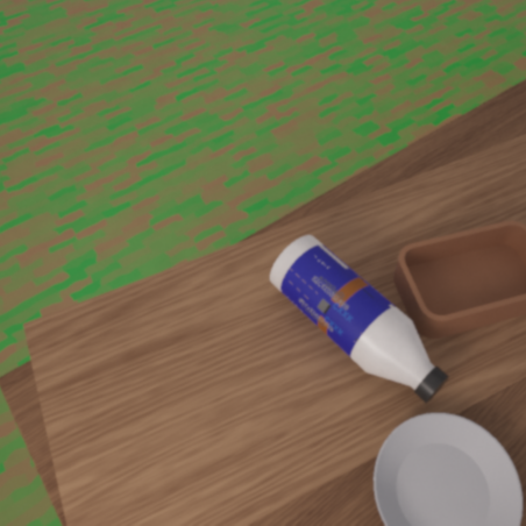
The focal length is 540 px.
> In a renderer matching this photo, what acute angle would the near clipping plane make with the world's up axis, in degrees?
56°.
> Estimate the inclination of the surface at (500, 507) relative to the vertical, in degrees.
50°.
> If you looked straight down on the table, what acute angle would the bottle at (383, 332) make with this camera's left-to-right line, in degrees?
49°.
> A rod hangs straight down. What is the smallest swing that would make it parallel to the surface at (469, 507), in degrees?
90°.
